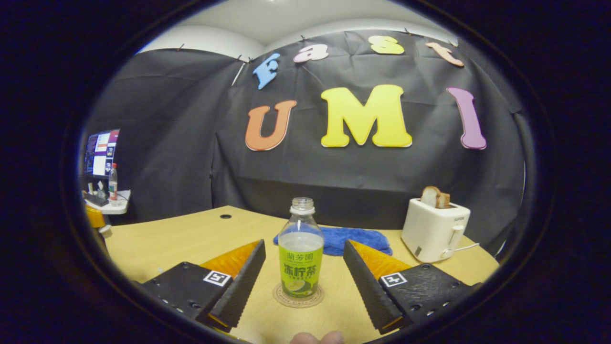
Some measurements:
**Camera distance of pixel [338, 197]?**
approx. 56.1cm

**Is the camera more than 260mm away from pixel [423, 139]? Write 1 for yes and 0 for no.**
1

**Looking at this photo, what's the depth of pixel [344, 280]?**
approx. 24.6cm

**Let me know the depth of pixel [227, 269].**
approx. 7.7cm

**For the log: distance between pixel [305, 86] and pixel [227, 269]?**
approx. 85.4cm

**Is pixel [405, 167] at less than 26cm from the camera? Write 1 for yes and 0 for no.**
0

